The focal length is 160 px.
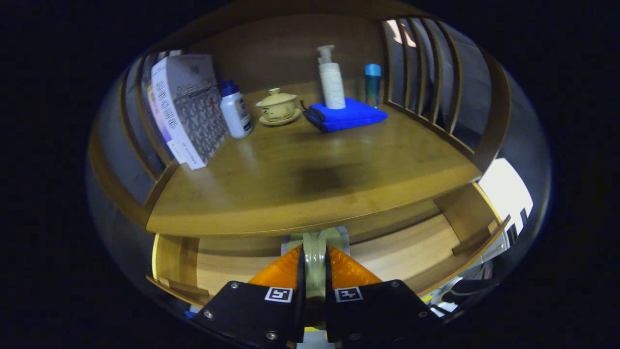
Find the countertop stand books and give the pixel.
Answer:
[186, 109]

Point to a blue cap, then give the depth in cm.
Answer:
[228, 88], 19.6 cm

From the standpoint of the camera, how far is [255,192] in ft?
0.53

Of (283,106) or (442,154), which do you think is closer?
(442,154)

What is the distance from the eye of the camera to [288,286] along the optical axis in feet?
0.24

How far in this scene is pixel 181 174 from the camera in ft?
0.69

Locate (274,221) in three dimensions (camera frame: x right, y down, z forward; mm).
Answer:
(-35, 41, 131)

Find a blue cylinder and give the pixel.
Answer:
(372, 83)

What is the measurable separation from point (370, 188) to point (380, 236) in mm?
104

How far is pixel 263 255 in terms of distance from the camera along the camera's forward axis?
0.19 metres

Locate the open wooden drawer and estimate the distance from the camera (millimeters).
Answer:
(411, 252), 172 millimeters

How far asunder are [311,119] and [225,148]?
0.560 ft

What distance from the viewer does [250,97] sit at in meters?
0.32

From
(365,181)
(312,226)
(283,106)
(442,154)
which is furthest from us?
(283,106)

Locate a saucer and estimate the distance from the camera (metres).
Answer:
(283, 121), 0.275 metres

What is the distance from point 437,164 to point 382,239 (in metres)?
0.14

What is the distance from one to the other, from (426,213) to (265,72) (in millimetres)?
474

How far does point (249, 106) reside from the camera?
33.6 centimetres

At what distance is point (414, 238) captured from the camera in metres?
0.19

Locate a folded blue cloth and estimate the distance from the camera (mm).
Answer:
(351, 115), 251 mm

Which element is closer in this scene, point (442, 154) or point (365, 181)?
point (365, 181)

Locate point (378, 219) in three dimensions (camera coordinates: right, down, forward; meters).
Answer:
(0.097, 0.067, 0.220)

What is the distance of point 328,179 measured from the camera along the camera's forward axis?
0.17 meters
